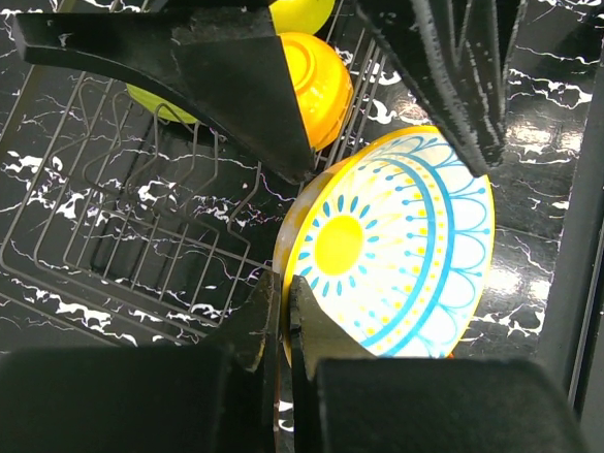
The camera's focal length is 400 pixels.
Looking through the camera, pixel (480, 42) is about 10.2 cm away.
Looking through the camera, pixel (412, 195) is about 19.1 cm away.
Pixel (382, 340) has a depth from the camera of 19.0 cm.
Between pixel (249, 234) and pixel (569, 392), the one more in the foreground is pixel (569, 392).
